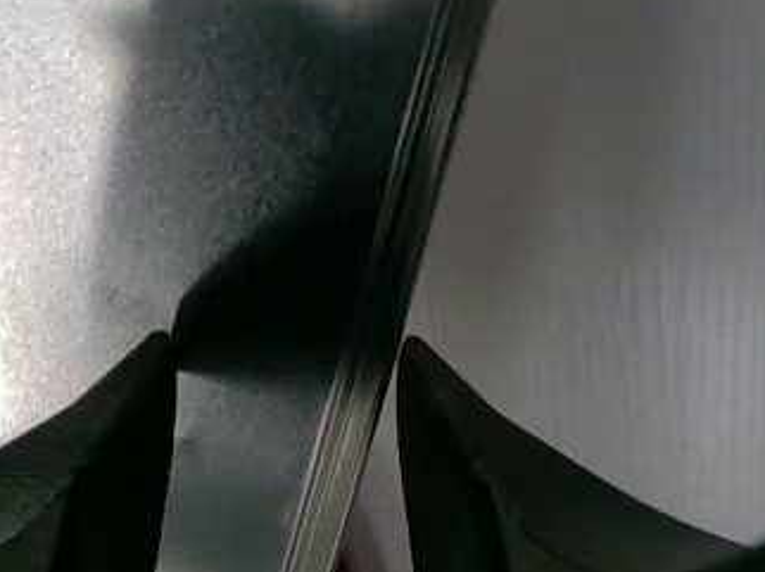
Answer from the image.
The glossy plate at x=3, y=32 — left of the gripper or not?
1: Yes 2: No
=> 1
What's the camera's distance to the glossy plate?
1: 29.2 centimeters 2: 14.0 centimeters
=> 2
